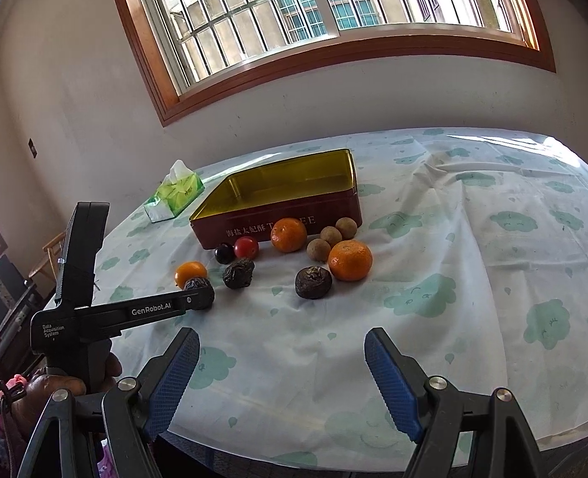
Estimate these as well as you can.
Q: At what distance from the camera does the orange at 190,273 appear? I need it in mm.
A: 285 mm
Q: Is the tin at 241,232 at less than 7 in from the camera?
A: no
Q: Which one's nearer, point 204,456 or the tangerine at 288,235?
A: point 204,456
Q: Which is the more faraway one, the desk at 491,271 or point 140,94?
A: point 140,94
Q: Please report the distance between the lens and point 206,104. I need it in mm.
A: 842 mm
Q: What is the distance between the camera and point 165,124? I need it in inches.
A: 36.9 in
